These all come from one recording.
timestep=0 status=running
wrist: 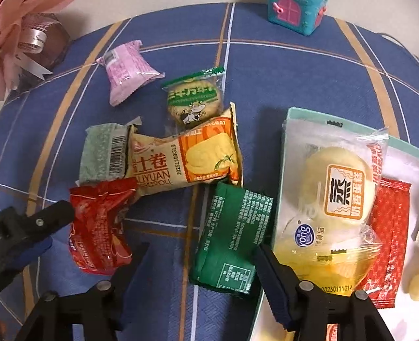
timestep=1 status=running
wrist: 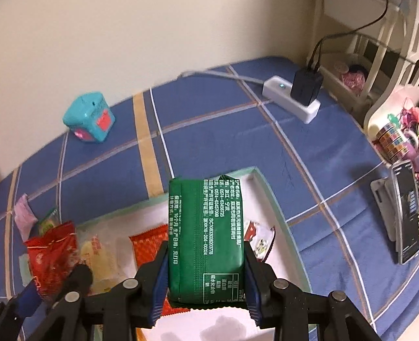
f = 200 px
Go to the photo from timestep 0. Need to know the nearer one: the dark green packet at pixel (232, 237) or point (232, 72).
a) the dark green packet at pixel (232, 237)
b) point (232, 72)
a
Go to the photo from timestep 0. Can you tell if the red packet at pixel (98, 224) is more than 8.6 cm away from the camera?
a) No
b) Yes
b
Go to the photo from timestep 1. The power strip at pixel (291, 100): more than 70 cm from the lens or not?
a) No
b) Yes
a
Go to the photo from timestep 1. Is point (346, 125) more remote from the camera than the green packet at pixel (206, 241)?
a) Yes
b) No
a
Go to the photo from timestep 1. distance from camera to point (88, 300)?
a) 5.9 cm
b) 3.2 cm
a
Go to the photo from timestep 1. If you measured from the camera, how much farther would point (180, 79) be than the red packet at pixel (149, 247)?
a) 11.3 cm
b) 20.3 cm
b
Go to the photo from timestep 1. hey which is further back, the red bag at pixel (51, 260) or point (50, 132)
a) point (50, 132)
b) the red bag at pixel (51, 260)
a
